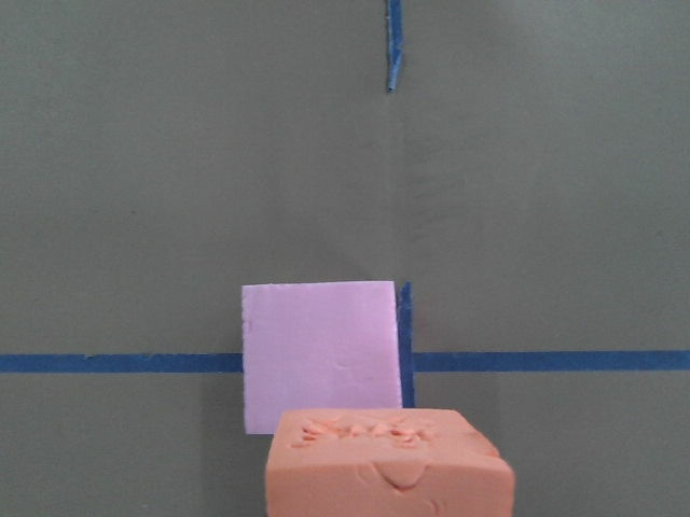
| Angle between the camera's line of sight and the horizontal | 82 degrees |
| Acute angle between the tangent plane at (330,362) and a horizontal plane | 1 degree |
